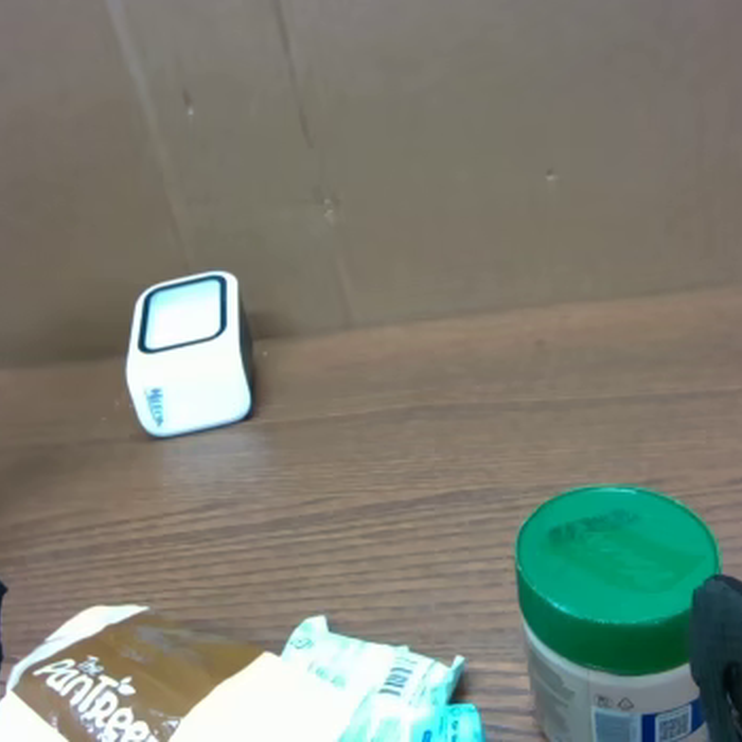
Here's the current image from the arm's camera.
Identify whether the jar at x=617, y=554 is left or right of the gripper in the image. right
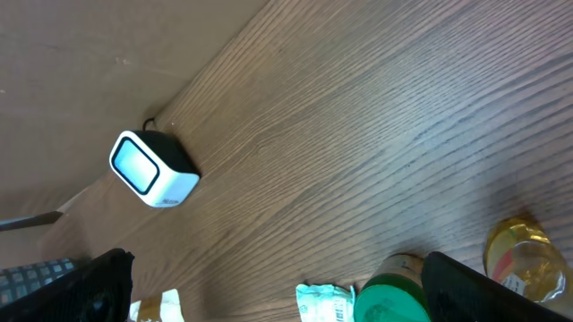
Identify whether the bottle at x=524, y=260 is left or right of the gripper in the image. right
